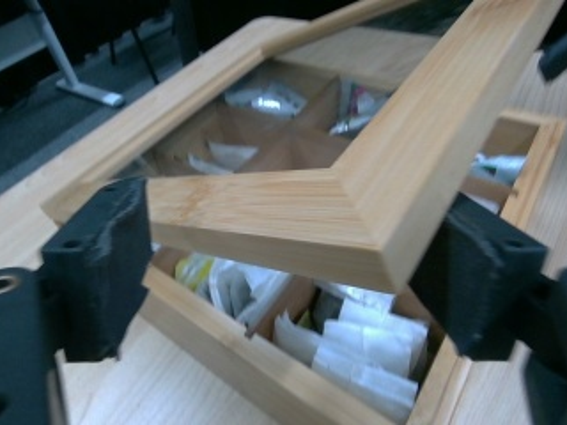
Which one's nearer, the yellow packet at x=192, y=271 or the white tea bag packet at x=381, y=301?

the white tea bag packet

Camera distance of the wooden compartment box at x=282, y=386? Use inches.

~5.9 inches

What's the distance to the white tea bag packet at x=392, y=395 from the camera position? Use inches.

~5.7 inches

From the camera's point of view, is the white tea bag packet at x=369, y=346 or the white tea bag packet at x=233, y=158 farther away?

the white tea bag packet at x=233, y=158

